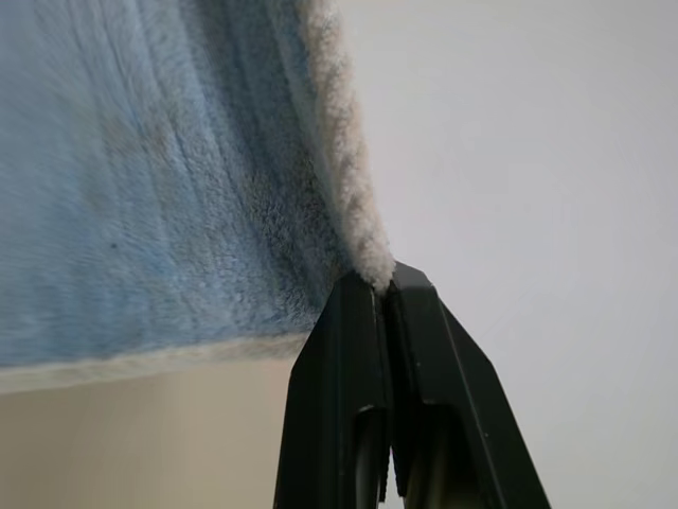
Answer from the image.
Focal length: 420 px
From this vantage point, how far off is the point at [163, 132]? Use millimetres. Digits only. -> 102
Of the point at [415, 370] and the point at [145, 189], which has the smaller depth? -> point at [415, 370]
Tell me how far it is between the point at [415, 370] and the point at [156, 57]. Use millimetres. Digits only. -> 95
